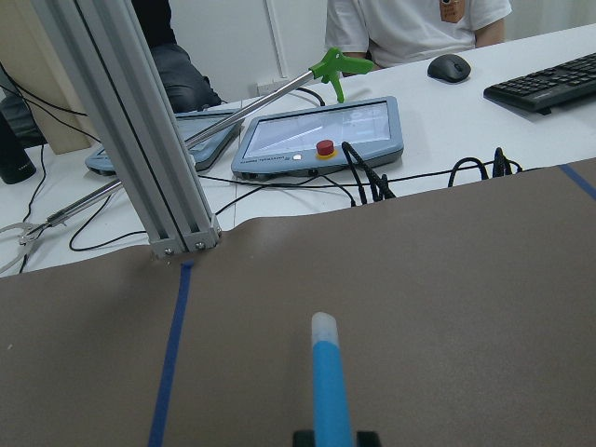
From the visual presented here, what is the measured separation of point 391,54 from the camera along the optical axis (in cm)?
133.9

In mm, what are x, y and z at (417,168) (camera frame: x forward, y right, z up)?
(673, 187, 84)

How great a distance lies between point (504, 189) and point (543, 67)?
2.013 ft

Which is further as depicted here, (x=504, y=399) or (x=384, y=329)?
(x=384, y=329)

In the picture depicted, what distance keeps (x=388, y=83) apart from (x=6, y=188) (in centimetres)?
87.9

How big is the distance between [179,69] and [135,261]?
881mm

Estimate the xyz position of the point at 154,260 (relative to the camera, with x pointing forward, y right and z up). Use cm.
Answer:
(44.6, -14.9, -4.0)

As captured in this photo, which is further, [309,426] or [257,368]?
[257,368]

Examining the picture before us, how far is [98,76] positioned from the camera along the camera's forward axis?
34.7 centimetres

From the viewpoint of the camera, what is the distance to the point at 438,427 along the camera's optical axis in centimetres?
26.2

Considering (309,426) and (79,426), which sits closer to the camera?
(309,426)

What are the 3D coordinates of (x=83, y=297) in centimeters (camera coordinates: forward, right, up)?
(42.5, -21.3, -7.5)

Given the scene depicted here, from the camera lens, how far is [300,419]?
0.283 metres

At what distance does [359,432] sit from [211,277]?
0.204 meters

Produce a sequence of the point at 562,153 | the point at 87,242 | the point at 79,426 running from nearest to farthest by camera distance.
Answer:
the point at 79,426 → the point at 562,153 → the point at 87,242

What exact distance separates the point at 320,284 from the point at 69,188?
2.311 ft

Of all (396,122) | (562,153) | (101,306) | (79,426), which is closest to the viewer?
(79,426)

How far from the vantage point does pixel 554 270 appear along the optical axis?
1.118ft

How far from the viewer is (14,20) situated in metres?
0.850

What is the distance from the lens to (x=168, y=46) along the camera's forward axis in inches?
50.16

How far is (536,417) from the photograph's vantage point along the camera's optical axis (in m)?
0.255

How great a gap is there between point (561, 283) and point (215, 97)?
1.052 metres

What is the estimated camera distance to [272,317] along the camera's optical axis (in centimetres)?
35.8
